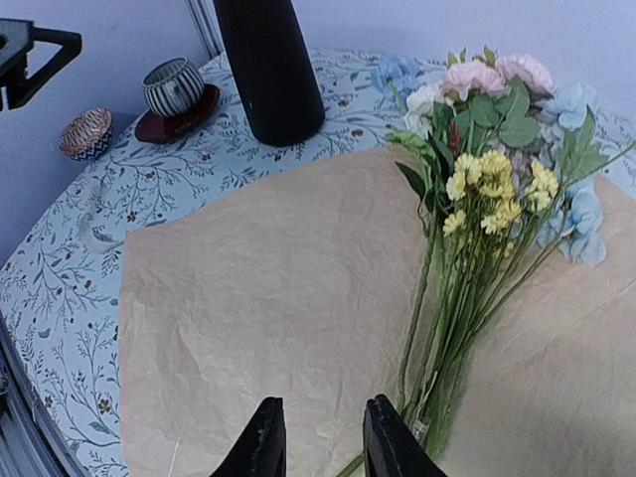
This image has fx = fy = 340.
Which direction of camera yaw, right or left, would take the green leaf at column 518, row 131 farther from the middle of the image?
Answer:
left
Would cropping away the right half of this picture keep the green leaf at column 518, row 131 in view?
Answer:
no
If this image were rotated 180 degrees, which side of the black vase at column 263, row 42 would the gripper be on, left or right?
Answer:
left
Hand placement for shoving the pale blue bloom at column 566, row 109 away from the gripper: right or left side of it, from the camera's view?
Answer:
left
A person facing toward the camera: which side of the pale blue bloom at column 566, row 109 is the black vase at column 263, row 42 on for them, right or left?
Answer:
right
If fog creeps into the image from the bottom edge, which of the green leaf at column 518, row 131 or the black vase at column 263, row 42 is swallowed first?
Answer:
the green leaf
